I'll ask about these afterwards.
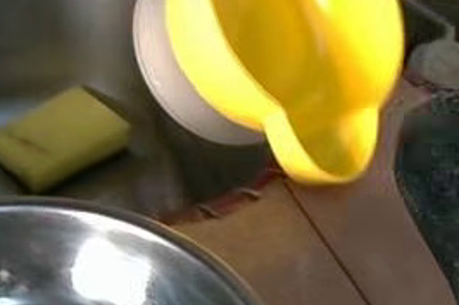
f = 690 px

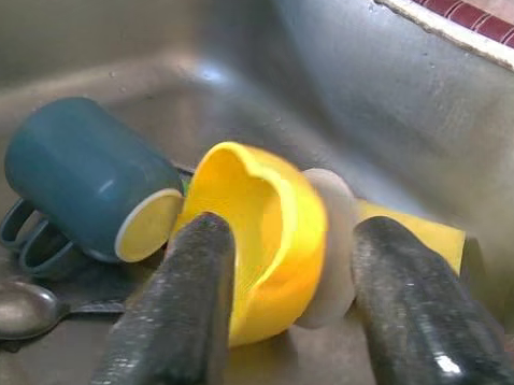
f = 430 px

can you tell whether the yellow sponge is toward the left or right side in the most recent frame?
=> Right.
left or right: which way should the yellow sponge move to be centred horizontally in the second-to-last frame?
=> Right.
